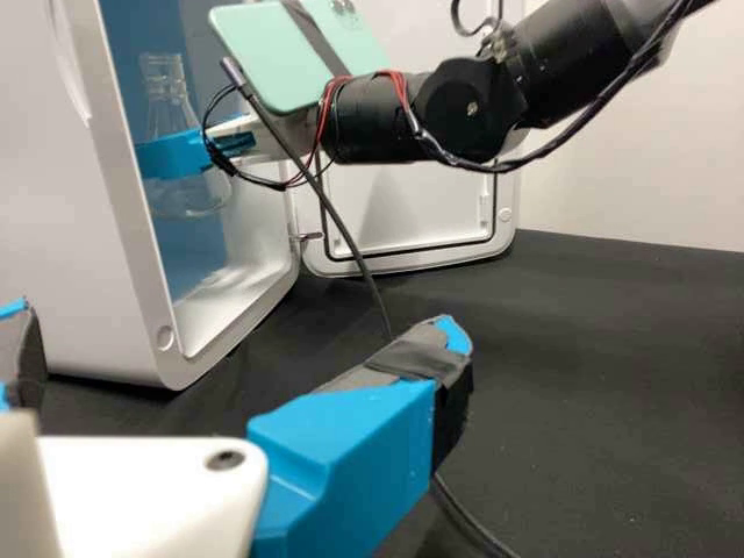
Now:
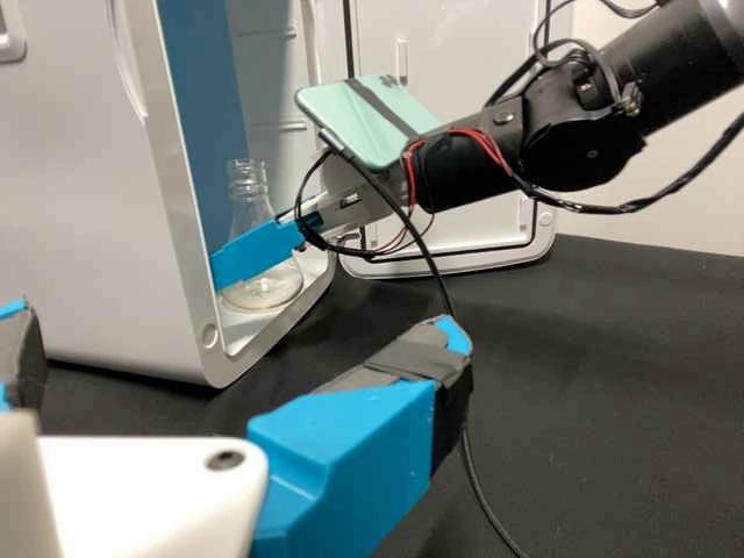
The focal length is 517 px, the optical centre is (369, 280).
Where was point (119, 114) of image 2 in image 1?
[60, 113]
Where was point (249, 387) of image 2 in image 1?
[208, 389]
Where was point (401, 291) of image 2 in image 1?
[365, 288]
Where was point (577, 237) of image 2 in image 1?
[538, 232]
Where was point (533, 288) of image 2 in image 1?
[493, 283]
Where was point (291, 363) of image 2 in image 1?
[252, 363]
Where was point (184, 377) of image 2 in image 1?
[139, 380]
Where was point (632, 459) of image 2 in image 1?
[583, 445]
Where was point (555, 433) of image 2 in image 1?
[509, 422]
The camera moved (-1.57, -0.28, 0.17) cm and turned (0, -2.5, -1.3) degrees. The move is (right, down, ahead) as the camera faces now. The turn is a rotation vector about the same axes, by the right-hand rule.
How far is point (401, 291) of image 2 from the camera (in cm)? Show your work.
Match in image 1: (365, 288)
Lens distortion: small
With the camera's turn undone = (365, 288) rotated by (0, 2.5, 1.3) degrees = (387, 288)
Parallax in x = 387 − 401 = -14 px
Pixels from centre = 387 − 369 = 18 px
Depth = (focal length × move right − pixels from centre × move ahead) / parallax = (517 × (-1.57) − 18 × 0.17) / (-14) = (-811.69 − 3.06) / (-14) = -814.75 / (-14) = 58.2 cm
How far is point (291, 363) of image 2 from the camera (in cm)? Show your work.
Match in image 1: (252, 363)
Lens distortion: small
With the camera's turn undone = (252, 363) rotated by (0, 2.5, 1.3) degrees = (274, 360)
Parallax in x = 274 − 291 = -17 px
Pixels from centre = 274 − 369 = -95 px
Depth = (focal length × move right − pixels from centre × move ahead) / parallax = (517 × (-1.57) − (-95) × 0.17) / (-17) = (-811.69 − (-16.15)) / (-17) = -795.54 / (-17) = 46.8 cm
